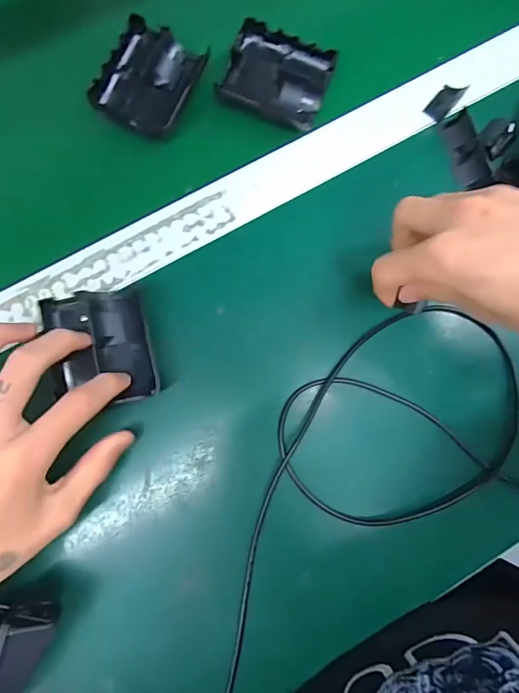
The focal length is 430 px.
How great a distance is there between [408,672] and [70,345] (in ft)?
0.88

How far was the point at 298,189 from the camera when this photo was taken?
33.9cm

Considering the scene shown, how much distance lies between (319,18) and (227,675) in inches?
23.97

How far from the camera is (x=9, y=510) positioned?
228 millimetres

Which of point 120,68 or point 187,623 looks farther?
point 120,68

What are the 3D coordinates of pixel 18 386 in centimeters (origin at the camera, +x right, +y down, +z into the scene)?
(-13.1, 2.2, 23.6)

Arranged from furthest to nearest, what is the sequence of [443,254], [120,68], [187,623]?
[120,68] → [187,623] → [443,254]

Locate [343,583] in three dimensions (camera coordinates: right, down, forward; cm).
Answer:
(5.9, 16.8, 30.6)

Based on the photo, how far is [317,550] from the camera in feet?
1.03

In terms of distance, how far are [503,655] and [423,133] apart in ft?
1.16

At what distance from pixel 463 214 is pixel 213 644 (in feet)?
1.00

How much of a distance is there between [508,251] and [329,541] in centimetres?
22.8

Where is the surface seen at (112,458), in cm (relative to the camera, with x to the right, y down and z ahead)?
(-9.3, 7.1, 27.6)

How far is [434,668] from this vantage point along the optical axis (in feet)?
0.78

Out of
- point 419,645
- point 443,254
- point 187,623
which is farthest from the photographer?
point 187,623

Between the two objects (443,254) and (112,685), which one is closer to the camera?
(443,254)

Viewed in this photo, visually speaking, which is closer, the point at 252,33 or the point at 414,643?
the point at 414,643

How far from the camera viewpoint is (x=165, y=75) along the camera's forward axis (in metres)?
0.34

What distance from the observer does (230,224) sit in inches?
13.06

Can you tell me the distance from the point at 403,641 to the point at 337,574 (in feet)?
0.18

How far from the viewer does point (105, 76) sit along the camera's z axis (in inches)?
12.95

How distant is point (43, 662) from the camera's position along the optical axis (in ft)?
0.89

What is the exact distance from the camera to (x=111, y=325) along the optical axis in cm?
29.6
